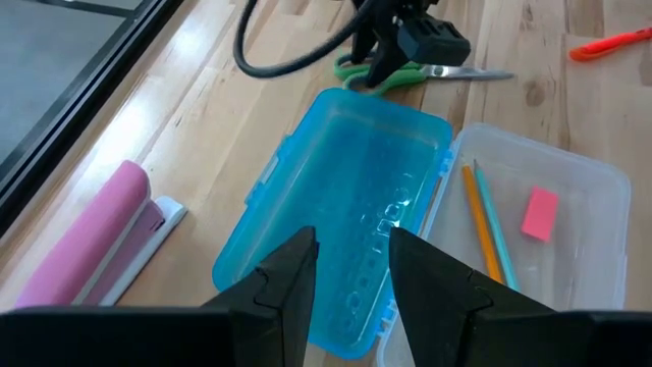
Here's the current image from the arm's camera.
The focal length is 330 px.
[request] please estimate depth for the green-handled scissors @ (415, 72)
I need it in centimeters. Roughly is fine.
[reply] 36 centimeters
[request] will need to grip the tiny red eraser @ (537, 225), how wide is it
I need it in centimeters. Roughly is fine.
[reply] 2 centimeters
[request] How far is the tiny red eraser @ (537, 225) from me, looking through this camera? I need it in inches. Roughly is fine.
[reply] 11 inches
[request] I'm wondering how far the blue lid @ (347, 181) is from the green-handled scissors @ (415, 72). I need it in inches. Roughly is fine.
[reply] 6 inches
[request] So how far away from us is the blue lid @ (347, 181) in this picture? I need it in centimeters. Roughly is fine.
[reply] 32 centimeters
